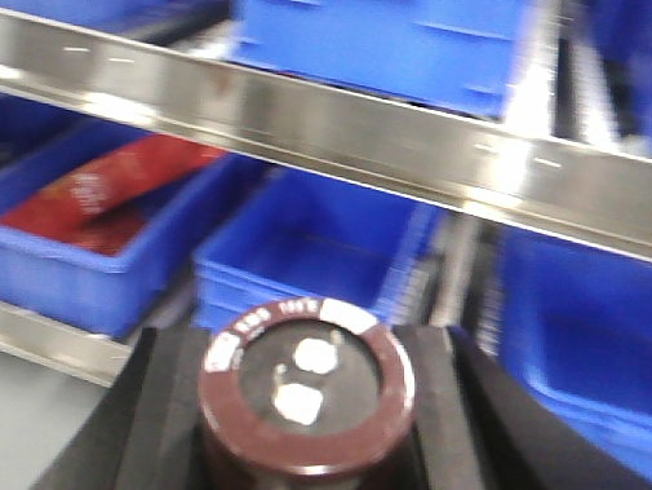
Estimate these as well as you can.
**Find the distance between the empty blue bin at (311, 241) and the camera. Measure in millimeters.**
approx. 1409 mm

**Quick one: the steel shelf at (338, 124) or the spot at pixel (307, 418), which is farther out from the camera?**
the steel shelf at (338, 124)

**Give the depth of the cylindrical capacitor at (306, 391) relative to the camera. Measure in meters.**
approx. 0.093 m

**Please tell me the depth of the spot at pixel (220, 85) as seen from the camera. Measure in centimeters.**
approx. 66.6 cm

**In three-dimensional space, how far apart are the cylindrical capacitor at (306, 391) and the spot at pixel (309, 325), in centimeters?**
approx. 1.2 cm

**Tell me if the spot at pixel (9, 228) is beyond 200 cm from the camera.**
nope

